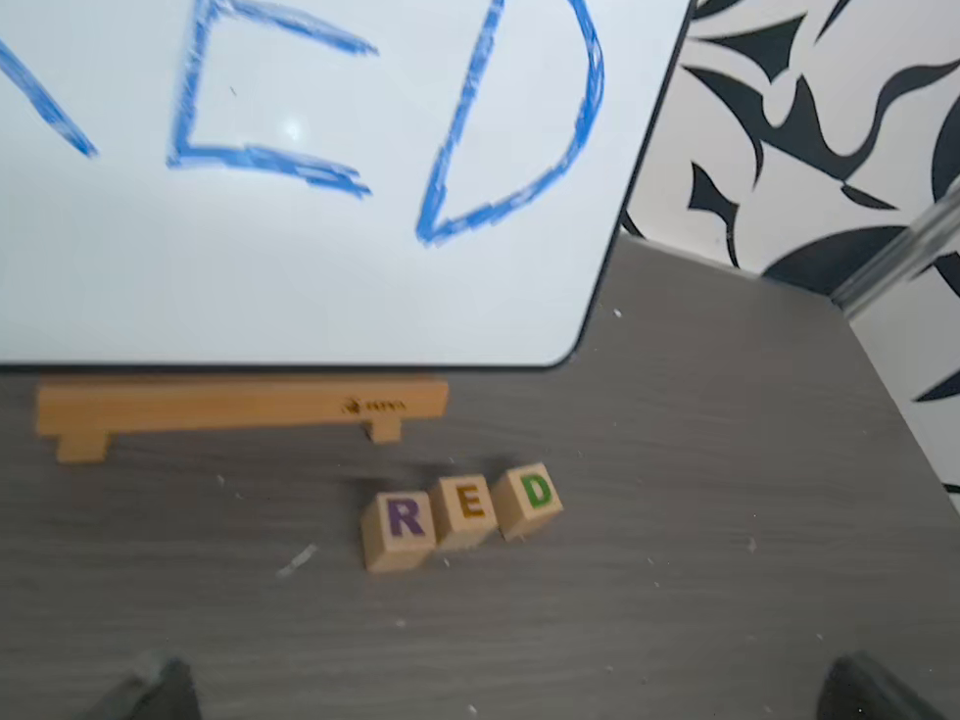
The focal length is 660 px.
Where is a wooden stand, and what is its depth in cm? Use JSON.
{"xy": [83, 407], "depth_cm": 28.1}
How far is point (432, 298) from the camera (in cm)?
37.1
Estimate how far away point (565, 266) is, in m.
0.405
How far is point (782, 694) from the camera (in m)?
0.440
